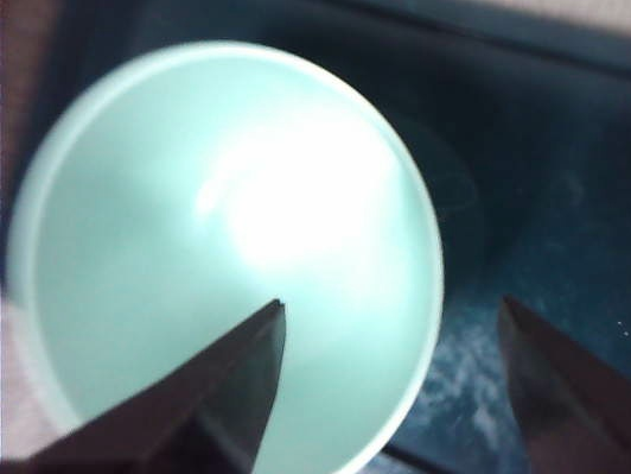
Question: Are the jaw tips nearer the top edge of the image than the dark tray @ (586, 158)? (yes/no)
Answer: No.

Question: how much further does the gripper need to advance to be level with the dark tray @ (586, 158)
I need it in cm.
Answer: The forward offset of the dark tray @ (586, 158) from the gripper's fingertips along the gripper's axis is 5.8 centimeters.

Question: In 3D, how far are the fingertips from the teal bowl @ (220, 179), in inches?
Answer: Measured at the fingertips, my distance to the teal bowl @ (220, 179) is 3.8 inches.

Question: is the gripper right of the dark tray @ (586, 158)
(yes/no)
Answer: No.

